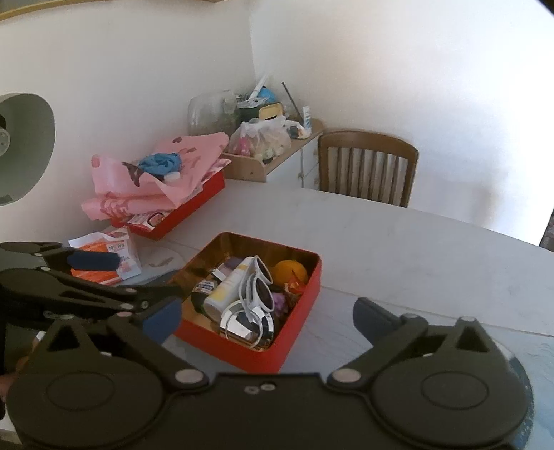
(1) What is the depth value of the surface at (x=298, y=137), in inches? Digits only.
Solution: 40.1
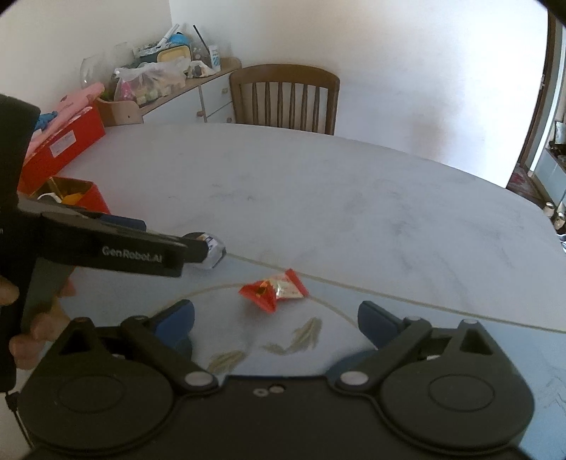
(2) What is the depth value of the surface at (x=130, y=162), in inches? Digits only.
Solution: 16.9
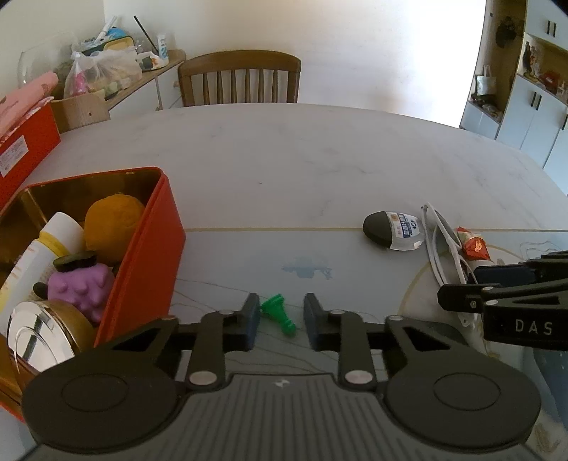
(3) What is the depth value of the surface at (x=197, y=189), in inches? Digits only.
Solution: 10.0
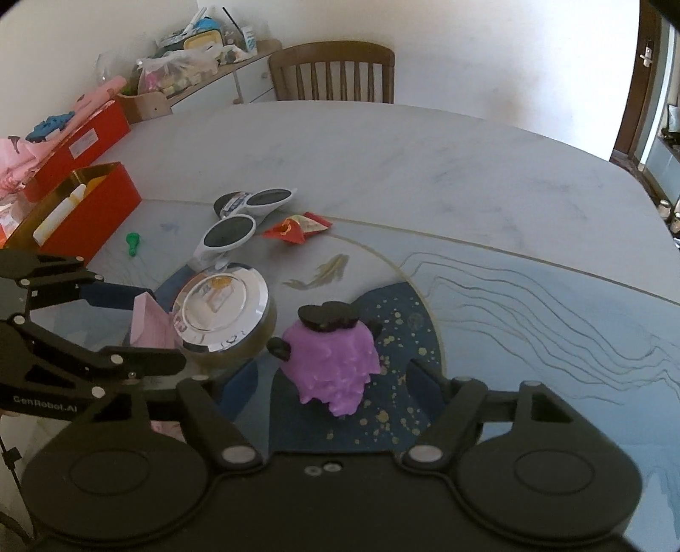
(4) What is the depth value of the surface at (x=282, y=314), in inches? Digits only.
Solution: 8.7
